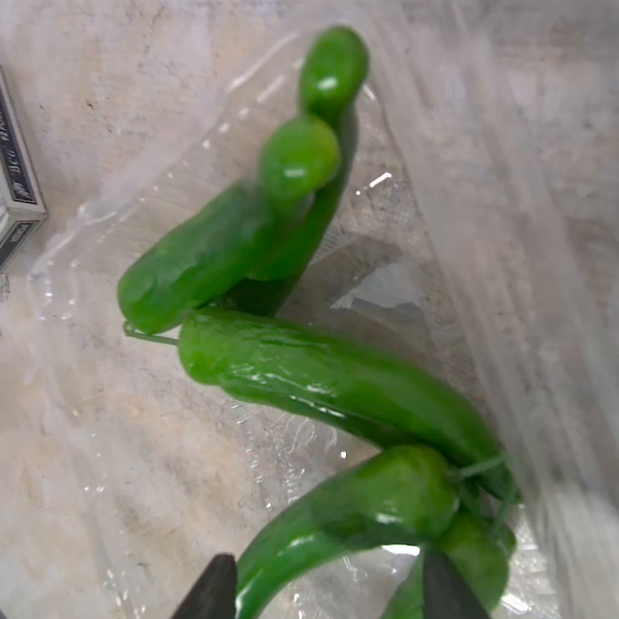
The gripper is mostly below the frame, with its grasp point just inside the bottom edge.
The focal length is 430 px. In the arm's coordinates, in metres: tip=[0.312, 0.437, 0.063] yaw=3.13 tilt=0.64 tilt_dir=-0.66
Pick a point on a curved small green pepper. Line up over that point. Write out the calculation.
Curved small green pepper: pixel (328, 519)
Going straight down, the gripper lands at: (350, 563)
Error right in the picture ≈ -0.005 m
Error up in the picture ≈ 0.009 m
Picture right, in the arm's axes = (cos(yaw), sin(yaw)) = (cos(3.13), sin(3.13)) = (-1.000, 0.012)
Picture up, in the arm's axes = (-sin(yaw), cos(yaw)) = (-0.012, -1.000)
Move = error right · picture right + error up · picture up = -0.005 · (-1.000, 0.012) + 0.009 · (-0.012, -1.000) = (0.005, -0.009) m
New position = tip + move = (0.312, 0.437) + (0.005, -0.009) = (0.317, 0.428) m
Distance to move = √(0.005² + (-0.009)²) = 0.010 m
Lined up before the move (within 0.02 m)? 0.010 < 0.02, so yes
